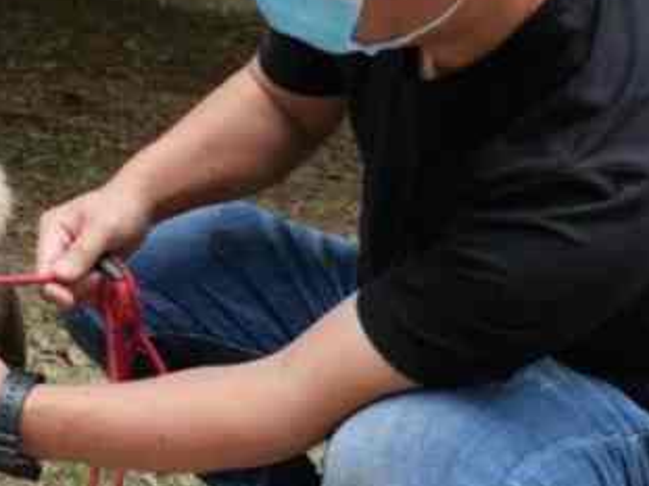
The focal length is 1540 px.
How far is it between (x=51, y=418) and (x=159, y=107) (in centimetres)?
478

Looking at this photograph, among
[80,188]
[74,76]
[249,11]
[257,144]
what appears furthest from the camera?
[249,11]

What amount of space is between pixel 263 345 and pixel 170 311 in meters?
0.18

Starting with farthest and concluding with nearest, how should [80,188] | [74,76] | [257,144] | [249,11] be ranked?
1. [249,11]
2. [74,76]
3. [80,188]
4. [257,144]

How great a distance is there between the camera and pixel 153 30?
8.61 metres

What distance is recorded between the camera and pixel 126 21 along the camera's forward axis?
28.7 ft

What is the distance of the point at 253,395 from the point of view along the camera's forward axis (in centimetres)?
201

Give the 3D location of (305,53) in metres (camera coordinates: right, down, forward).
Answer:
(-0.03, -0.31, 2.54)

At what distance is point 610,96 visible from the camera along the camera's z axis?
1.96 metres

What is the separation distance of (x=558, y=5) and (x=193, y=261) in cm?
93

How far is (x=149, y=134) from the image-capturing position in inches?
246

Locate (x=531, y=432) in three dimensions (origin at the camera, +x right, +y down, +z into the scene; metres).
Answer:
(0.28, 0.26, 2.14)

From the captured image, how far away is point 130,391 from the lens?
2.04m

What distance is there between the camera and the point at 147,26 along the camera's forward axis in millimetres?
8724

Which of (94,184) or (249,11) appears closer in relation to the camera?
(94,184)

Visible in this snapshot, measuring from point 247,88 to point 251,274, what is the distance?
0.33m

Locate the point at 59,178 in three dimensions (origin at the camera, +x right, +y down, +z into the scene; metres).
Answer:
(-0.95, -0.23, 5.51)

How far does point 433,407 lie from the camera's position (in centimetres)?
210

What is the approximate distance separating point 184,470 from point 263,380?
0.18 meters

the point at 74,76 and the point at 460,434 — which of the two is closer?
the point at 460,434

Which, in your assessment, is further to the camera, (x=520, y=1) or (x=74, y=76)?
(x=74, y=76)

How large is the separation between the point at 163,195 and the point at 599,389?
0.81 meters

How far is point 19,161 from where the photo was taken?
5.64 m
